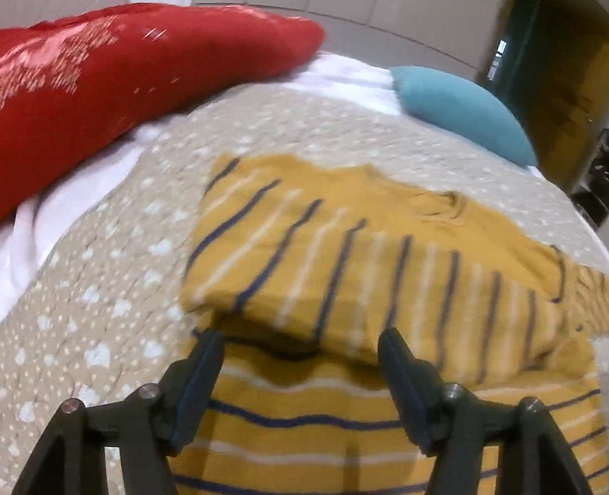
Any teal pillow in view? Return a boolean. True
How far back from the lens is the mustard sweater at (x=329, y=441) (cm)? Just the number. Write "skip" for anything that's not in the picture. 12.1
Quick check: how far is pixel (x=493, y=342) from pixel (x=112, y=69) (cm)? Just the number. 42.3
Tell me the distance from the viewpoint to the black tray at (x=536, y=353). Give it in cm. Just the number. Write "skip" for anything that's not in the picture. skip
